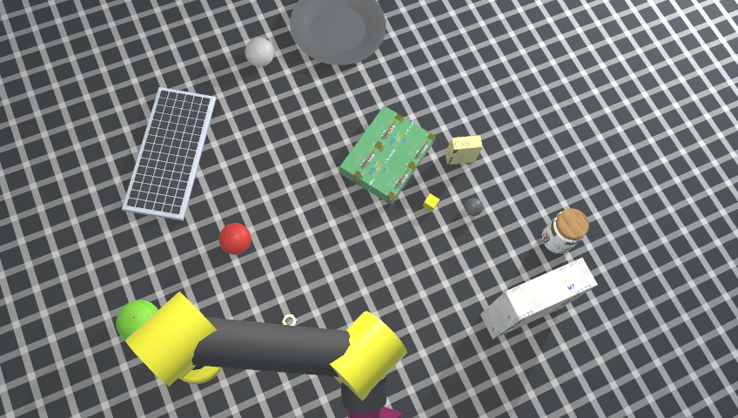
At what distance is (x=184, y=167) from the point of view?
4.851 feet

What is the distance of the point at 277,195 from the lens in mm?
1490

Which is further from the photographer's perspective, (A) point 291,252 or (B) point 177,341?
(A) point 291,252

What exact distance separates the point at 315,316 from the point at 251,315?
130 mm

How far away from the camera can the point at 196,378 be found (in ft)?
4.295

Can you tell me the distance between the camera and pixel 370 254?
1458mm

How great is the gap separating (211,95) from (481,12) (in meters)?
0.696

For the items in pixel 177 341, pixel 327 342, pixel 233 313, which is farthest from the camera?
pixel 233 313

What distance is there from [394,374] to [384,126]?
541 mm

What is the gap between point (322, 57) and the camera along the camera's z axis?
5.247 feet

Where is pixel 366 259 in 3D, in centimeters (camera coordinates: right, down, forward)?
(-0.5, 10.8, 145.4)

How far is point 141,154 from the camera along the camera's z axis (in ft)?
4.872

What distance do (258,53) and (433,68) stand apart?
41.4 cm

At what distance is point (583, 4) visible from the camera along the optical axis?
1.731 m

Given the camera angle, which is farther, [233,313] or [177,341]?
[233,313]

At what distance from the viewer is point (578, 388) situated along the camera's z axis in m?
1.391

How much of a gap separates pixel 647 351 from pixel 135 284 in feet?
3.516

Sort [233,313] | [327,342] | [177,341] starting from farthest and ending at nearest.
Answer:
1. [233,313]
2. [327,342]
3. [177,341]

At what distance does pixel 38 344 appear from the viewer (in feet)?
4.408

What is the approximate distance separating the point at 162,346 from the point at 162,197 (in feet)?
2.155

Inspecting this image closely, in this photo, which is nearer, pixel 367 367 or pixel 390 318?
pixel 367 367

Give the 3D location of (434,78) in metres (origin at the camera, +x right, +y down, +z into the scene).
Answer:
(0.156, -0.310, 1.623)

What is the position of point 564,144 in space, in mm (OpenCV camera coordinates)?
(455, -151, 1587)
